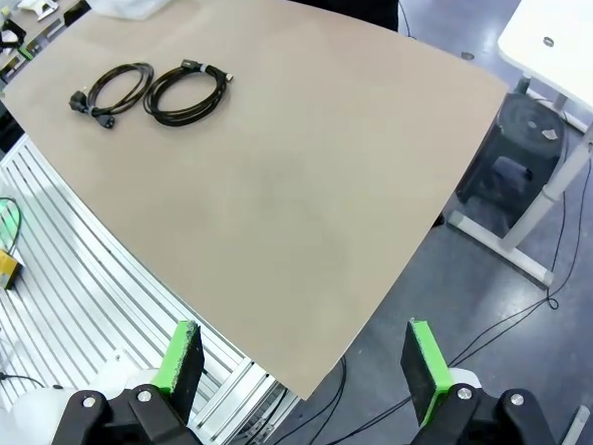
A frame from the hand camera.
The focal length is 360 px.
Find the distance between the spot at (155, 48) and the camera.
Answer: It's 70 centimetres away.
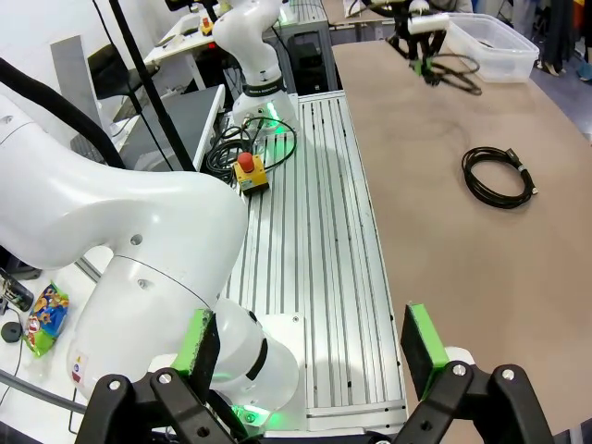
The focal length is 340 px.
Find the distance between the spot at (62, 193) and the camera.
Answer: It's 20 centimetres away.
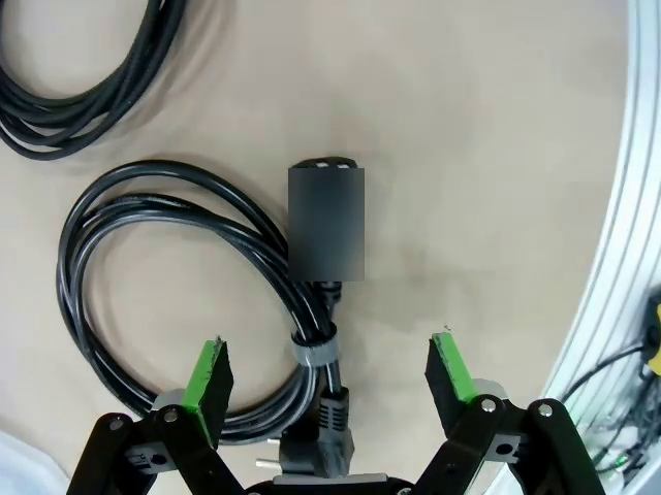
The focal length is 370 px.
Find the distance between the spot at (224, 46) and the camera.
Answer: It's 13 centimetres away.
